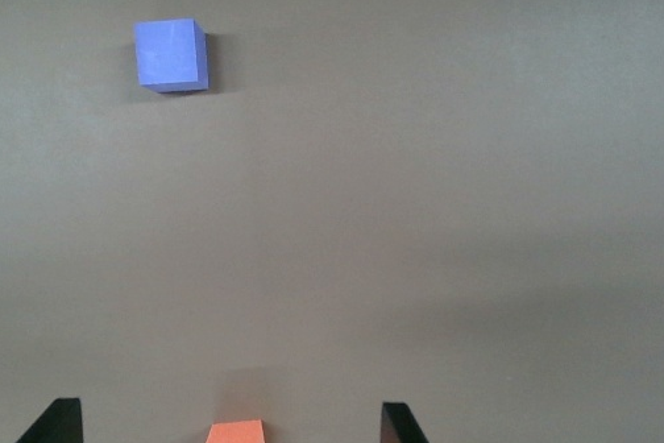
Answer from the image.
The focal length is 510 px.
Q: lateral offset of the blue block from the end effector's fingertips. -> left by 8.3 cm
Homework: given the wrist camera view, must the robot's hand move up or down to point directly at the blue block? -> up
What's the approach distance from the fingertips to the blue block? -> roughly 36.1 cm
